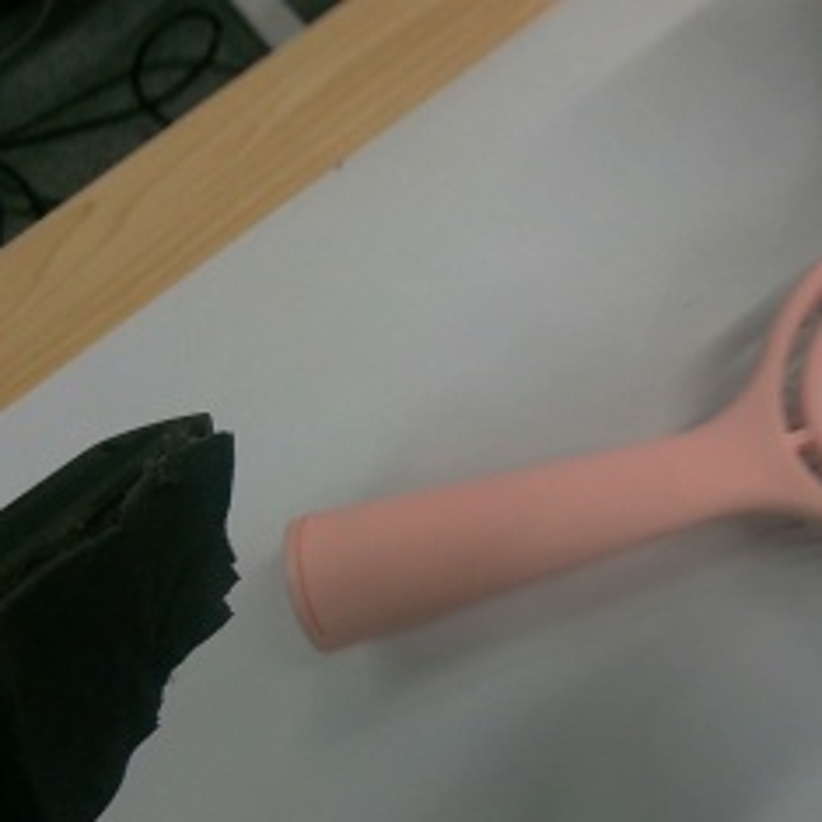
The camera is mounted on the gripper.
Could you estimate how far the narrow pink handle at (400,557) is from the camera? Roughly is fine. Tell me briefly.

Approximately 159 mm.

What's the physical length of the narrow pink handle at (400,557)? Roughly is fine. Tell me briefly.

Estimated 101 mm.

How wide must the gripper open to fit around the narrow pink handle at (400,557)? Roughly is fine. Tell me briefly.

Around 22 mm across.

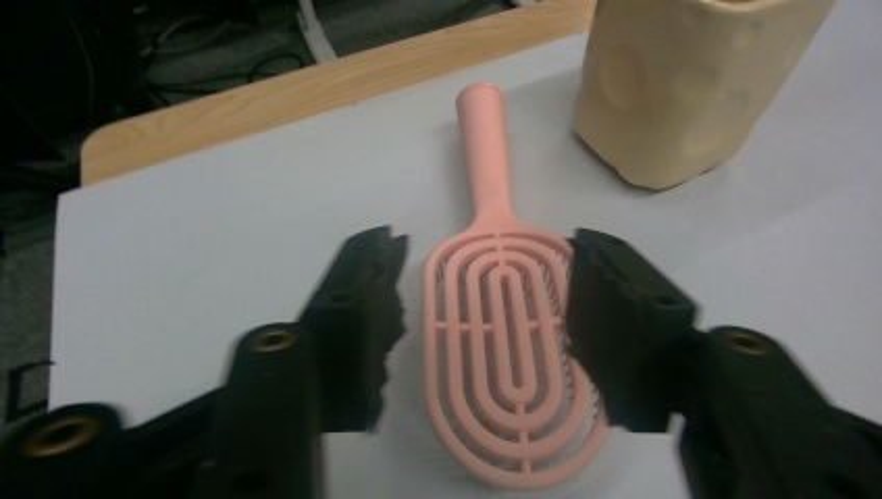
Could you estimate how far the narrow pink handle at (479,100) is from the camera? Roughly is fine. Tell me briefly.

Approximately 267 mm.

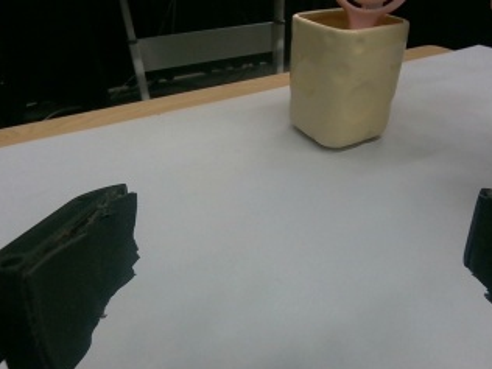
Could you estimate how far the cup at (346,61) is from the camera? Roughly is fine. Tell me briefly.

Approximately 274 mm.

